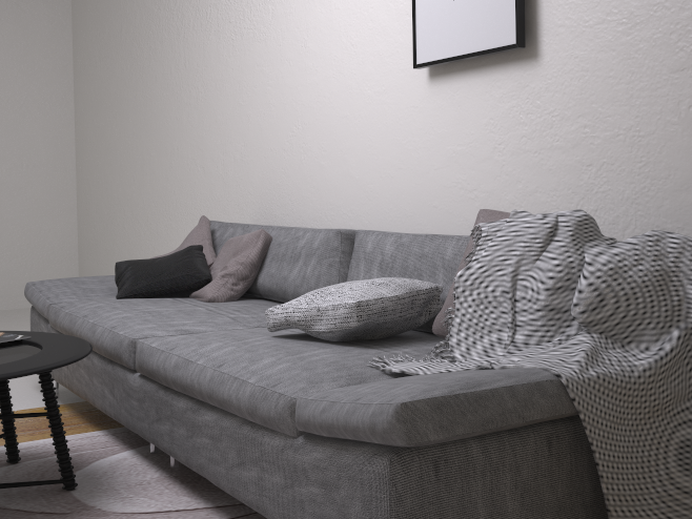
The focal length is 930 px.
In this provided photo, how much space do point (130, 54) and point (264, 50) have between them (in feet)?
6.73

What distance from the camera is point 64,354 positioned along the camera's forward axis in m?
2.66

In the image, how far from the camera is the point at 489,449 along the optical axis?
193 cm

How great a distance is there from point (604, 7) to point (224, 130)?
8.99 ft

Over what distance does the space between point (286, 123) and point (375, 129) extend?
30.7 inches

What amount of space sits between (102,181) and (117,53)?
1013mm

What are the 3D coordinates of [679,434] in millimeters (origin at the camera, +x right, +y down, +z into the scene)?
(745, 389, 2131)

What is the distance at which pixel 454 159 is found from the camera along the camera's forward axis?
11.2ft

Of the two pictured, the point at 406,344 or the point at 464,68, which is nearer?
the point at 406,344

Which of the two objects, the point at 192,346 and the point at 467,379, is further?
the point at 192,346

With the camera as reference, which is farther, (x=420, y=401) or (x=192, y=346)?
(x=192, y=346)

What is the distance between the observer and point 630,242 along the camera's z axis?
2.32 m

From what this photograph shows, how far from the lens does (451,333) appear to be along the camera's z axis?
8.08ft

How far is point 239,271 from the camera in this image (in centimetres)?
387

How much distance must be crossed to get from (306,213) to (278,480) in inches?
89.8

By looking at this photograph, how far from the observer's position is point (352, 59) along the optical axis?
3.95 metres

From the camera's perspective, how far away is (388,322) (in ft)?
8.83

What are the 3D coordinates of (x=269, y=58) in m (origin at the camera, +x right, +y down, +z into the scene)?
(-0.38, -1.01, 4.59)

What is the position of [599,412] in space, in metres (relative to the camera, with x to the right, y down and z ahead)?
(0.54, 0.32, 2.01)

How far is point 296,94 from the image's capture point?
14.4 ft

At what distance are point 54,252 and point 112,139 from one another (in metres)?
1.33

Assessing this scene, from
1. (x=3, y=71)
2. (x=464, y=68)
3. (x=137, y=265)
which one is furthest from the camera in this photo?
(x=3, y=71)

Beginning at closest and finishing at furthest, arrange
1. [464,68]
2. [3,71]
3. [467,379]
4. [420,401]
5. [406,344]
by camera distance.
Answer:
[420,401]
[467,379]
[406,344]
[464,68]
[3,71]
